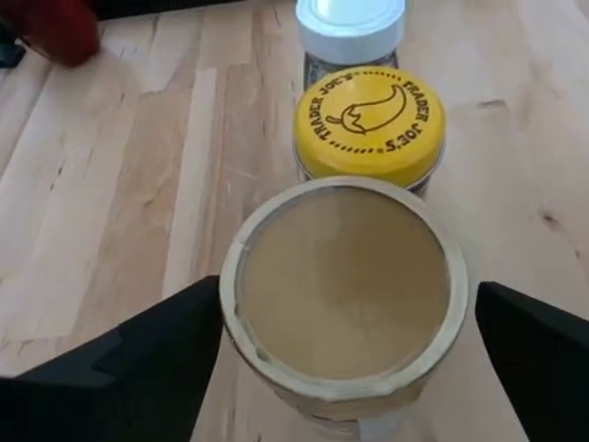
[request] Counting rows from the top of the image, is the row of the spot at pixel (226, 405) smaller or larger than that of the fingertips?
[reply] larger
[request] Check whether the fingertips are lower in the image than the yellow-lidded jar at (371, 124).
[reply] yes
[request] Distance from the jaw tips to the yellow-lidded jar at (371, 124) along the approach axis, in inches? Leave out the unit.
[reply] 1.2
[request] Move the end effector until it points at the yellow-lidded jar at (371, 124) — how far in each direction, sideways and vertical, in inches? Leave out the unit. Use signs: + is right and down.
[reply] +0.3, -1.6
